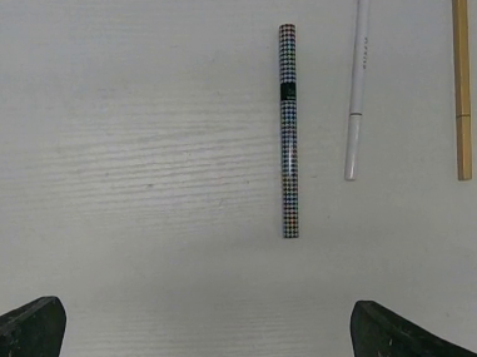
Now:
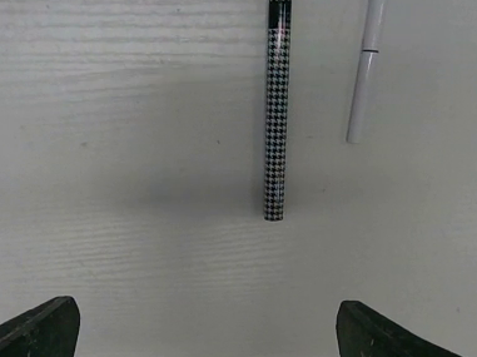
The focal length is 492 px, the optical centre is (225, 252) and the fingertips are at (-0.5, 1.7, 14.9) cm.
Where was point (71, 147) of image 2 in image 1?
[142, 187]
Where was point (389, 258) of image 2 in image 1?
[386, 271]
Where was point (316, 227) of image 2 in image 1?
[324, 245]
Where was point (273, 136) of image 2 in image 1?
[288, 174]
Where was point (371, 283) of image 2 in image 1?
[374, 292]
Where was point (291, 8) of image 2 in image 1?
[295, 88]
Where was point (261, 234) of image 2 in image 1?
[281, 251]
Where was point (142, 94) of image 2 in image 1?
[193, 149]
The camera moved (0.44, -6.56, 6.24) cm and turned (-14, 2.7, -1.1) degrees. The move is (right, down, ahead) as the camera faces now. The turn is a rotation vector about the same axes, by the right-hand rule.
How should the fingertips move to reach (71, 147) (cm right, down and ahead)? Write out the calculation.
Same point in image 1: (142, 187)
Lens distortion: small
With the camera's turn undone = (142, 187) rotated by (14, -2.7, 1.1) degrees = (114, 55)
Shift in y = 55 - 147 = -92 px
Pixels from centre = 55 - 252 = -197 px
Depth = (focal length * move down - pixels from centre * move ahead) / shift = (492 * (-6.56) - (-197) * 6.24) / (-92) = (-3227.52 - (-1229.28)) / (-92) = -1998.24 / (-92) = 21.7 cm
Right of the camera = (x - centre x) * depth / focal length = (71 - 225) * 21.7 / 492 = -6.8 cm
Down from the camera = (y - centre y) * depth / focal length = (147 - 252) * 21.7 / 492 = -4.6 cm
Offset = (right, down, depth) - fingertips = (-6.8, -4.6, 21.7) - (-0.5, 1.7, 14.9) = (-6.3, -6.3, 6.8) cm
If I closed now, would that point be between the fingertips? no
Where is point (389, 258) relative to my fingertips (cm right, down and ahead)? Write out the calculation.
Same point in image 1: (386, 271)
Lens distortion: small
With the camera's turn undone = (386, 271) rotated by (14, -2.7, 1.1) degrees = (364, 153)
Shift in y = 153 - 258 = -105 px
Pixels from centre = 153 - 252 = -99 px
Depth = (focal length * move down - pixels from centre * move ahead) / shift = (492 * (-6.56) - (-99) * 6.24) / (-105) = (-3227.52 - (-617.76)) / (-105) = -2609.76 / (-105) = 24.9 cm
Right of the camera = (x - centre x) * depth / focal length = (389 - 225) * 24.9 / 492 = 8.3 cm
Down from the camera = (y - centre y) * depth / focal length = (258 - 252) * 24.9 / 492 = 0.3 cm
Offset = (right, down, depth) - fingertips = (8.3, 0.3, 24.9) - (-0.5, 1.7, 14.9) = (8.8, -1.4, 10.0) cm
If I closed now, would that point be between the fingertips? no
